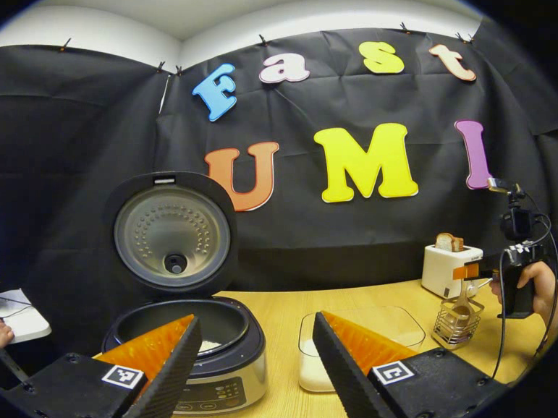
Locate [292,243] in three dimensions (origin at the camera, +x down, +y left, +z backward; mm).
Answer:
(135, -46, -785)

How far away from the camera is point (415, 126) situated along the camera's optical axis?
2.133ft

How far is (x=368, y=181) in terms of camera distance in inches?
28.13

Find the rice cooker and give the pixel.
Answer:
(203, 353)

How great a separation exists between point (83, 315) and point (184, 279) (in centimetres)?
72.4

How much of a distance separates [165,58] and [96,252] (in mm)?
1257

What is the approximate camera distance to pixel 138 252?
319mm

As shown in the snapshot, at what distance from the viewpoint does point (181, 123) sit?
94.6 cm

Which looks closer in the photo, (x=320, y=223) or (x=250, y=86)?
(x=320, y=223)

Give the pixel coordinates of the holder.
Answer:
[457,320]

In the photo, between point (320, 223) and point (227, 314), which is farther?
point (320, 223)

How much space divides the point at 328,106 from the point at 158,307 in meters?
0.850

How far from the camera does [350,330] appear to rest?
110mm

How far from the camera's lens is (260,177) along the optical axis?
83.4 cm

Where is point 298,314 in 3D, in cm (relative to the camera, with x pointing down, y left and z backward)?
(32.5, -5.9, -56.1)

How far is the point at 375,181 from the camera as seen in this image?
70.8cm

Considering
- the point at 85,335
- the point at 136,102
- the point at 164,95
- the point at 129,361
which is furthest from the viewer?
the point at 164,95

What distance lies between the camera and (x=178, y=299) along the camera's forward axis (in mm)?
339

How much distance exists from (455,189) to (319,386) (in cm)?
75.6
